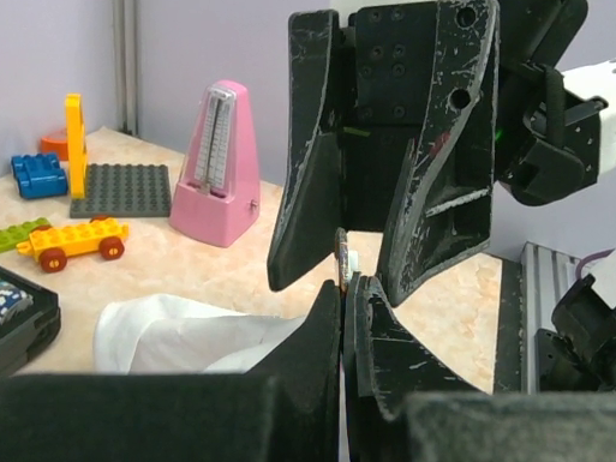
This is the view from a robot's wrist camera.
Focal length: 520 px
**Question:** Does point column 404, row 292 lie beyond 10 inches of the camera? Return a boolean.
**Answer:** false

**Question:** Who's closer to the camera, point column 432, row 125 or point column 525, row 241? Tell me briefly.
**Answer:** Point column 432, row 125 is in front.

**Question:** In this picture, how far from the camera is point column 37, row 154 (inches)? Tell me briefly.
**Answer:** It's roughly 30.5 inches from the lens.

**Question:** Estimate the camera's range to point column 612, row 220. Give it in inches. Tell me briefly.
**Answer:** Looks like 30.0 inches.

**Question:** Looking at this photo, what's the depth of point column 606, row 209 (inches)? Tell me briefly.
**Answer:** Close to 29.8 inches.

